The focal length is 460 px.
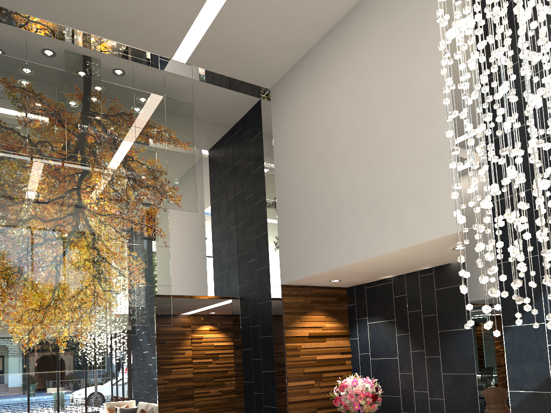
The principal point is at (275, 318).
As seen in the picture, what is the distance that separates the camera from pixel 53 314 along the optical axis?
18.9ft

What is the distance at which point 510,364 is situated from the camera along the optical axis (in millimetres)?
4002

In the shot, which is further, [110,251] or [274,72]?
[274,72]

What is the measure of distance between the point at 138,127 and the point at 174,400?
597 centimetres

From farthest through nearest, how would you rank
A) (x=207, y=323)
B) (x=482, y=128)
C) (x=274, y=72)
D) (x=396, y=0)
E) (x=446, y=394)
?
(x=207, y=323) > (x=274, y=72) > (x=446, y=394) > (x=396, y=0) > (x=482, y=128)

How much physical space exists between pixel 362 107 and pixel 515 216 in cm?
381

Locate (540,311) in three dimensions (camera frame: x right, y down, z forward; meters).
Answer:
(2.16, -0.06, 3.78)

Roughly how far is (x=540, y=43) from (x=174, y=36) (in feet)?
16.1

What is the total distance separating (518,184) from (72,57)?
6.10 metres

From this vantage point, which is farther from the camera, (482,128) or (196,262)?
(196,262)

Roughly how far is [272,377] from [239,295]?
5.66ft

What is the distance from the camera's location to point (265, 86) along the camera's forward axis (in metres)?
7.27

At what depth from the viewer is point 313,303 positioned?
7358mm

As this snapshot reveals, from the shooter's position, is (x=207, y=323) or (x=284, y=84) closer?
(x=284, y=84)

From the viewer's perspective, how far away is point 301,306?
23.7 ft

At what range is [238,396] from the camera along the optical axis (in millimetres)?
8293

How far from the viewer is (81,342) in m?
5.91

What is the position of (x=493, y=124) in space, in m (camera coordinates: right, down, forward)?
(1.35, -1.20, 2.87)

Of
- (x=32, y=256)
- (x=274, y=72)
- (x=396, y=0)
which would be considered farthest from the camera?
(x=274, y=72)

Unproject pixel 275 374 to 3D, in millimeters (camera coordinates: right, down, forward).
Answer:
(-4, 876, 7236)

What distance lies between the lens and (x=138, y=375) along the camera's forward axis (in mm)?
7165

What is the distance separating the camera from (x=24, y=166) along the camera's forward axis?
5.77 metres

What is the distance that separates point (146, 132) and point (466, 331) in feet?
17.0
